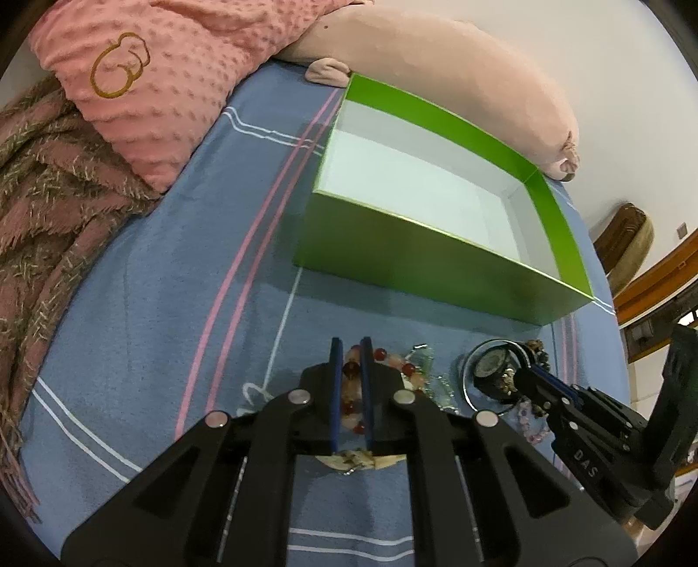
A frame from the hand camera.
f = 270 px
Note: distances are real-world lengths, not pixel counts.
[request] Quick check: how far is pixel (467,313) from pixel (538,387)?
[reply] About 0.092 m
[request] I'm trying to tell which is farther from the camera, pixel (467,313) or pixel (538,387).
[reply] Pixel (467,313)
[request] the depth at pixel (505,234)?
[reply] About 0.292 m
